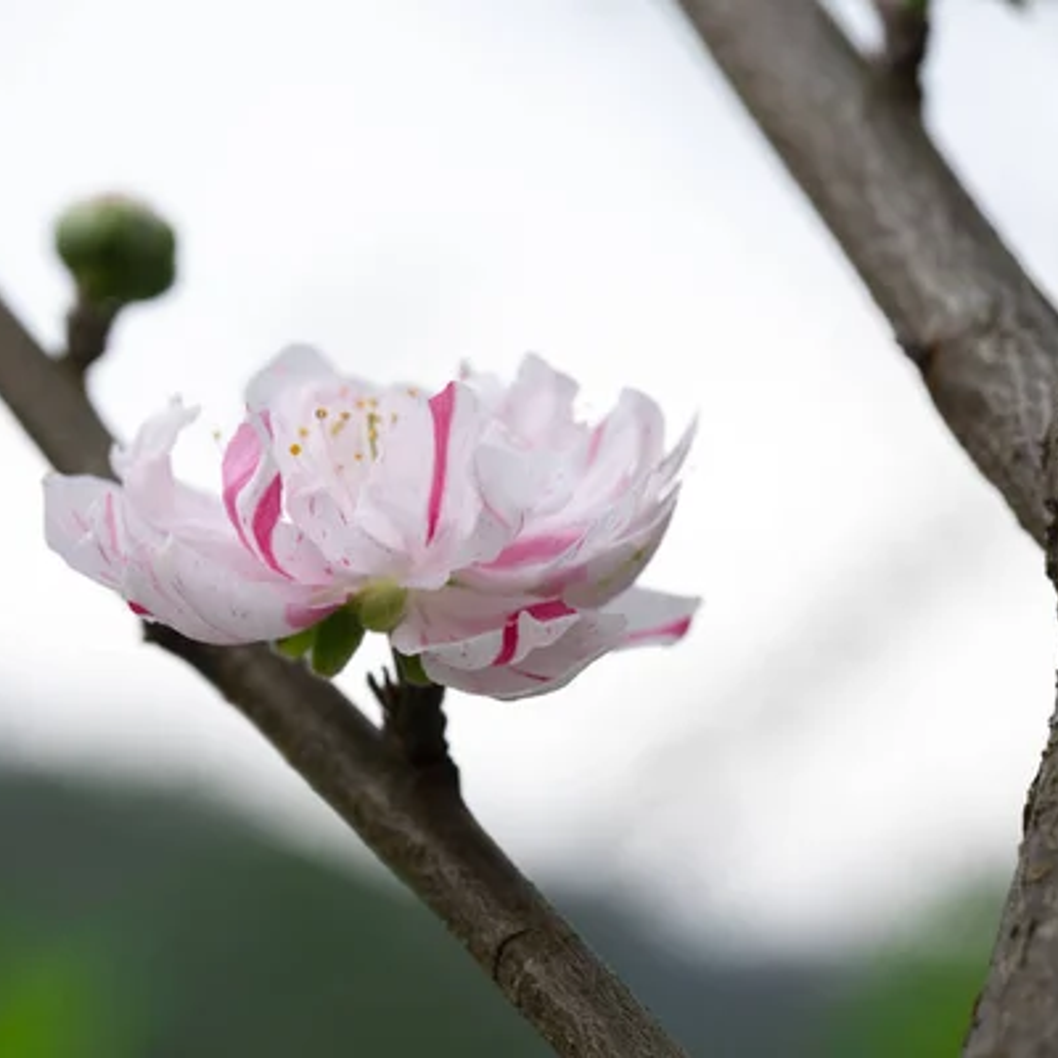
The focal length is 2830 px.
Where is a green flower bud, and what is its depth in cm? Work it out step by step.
Position in the image: (117, 249)
Edges: (56, 220), (175, 279)
Size in pixels = sqrt((175 - 56)^2 + (279 - 220)^2) = 133 px
Real size: about 1.0 cm
Depth = focal length * real size / size in pixels = 2830 * 1.0 / 133 = 21.3 cm
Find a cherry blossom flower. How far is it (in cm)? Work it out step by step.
Position in the image: (395, 522)
Edges: (46, 517), (665, 532)
Size in pixels = sqrt((665 - 46)^2 + (532 - 517)^2) = 619 px
Real size: about 3.7 cm
Depth = focal length * real size / size in pixels = 2830 * 3.7 / 619 = 16.9 cm
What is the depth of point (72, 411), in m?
0.20
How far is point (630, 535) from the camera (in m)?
0.17
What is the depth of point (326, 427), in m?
0.18
